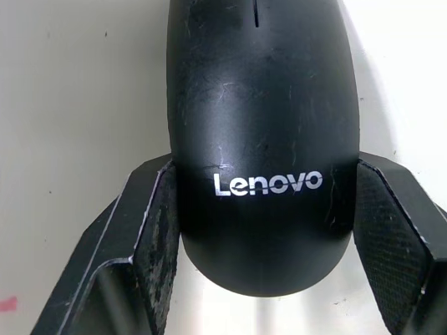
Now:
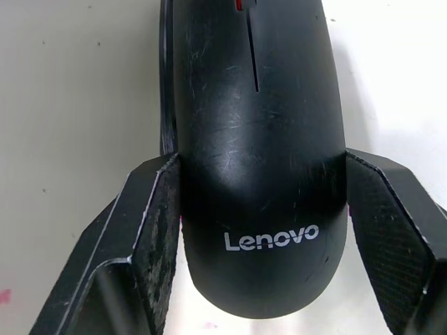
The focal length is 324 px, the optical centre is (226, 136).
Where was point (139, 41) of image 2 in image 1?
[146, 28]
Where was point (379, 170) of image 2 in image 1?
on the gripper
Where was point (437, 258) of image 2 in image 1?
on the gripper
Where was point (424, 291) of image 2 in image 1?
on the gripper
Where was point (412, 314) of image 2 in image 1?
on the gripper
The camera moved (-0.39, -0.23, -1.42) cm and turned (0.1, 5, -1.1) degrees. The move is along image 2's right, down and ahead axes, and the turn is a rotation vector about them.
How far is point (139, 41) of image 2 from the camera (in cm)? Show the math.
In image 1: (146, 28)
Lens distortion: small
With the camera's turn undone = (146, 28) rotated by (-0.1, -5, 1.1) degrees = (117, 24)
Disparity in x = 117 - 139 = -22 px
Pixels from centre = 117 - 226 = -109 px
Depth = (focal length * move right - pixels from centre * move ahead) / disparity = (324 * (-0.39) - (-109) * (-1.42)) / (-22) = (-126.36 - 154.78) / (-22) = -281.14 / (-22) = 12.8 cm
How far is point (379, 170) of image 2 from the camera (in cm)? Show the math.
In image 1: it moves with the camera, so can't triangulate
Depth ~ 7.4 cm
